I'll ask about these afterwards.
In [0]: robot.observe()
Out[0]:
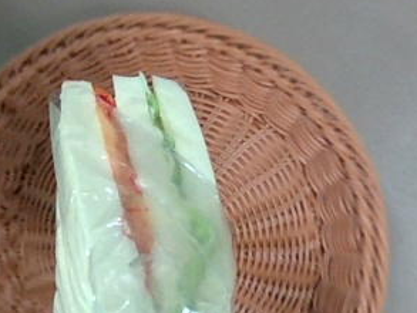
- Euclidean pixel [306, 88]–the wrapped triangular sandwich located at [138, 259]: 0.214 m
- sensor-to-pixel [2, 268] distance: 0.394 m
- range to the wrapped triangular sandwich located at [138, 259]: 0.132 m
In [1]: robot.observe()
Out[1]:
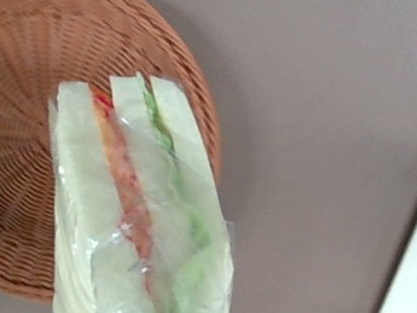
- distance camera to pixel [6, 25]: 0.483 m
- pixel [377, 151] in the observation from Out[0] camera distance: 0.370 m
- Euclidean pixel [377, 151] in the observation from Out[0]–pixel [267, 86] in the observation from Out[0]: 0.094 m
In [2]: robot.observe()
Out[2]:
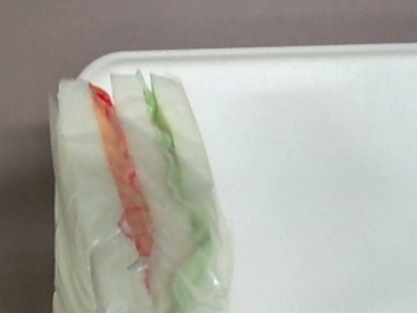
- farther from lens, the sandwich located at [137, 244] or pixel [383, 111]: Pixel [383, 111]
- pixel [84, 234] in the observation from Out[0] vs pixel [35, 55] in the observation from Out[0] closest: Pixel [84, 234] in the observation from Out[0]
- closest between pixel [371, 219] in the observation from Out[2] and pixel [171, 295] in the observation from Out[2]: Pixel [171, 295] in the observation from Out[2]
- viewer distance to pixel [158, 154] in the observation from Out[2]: 0.151 m
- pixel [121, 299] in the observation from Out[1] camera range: 0.125 m
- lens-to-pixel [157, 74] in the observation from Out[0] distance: 0.364 m
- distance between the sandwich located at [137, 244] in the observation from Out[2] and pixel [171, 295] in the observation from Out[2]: 0.015 m
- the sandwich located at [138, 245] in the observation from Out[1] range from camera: 0.133 m
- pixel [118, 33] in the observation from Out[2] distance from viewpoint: 0.336 m
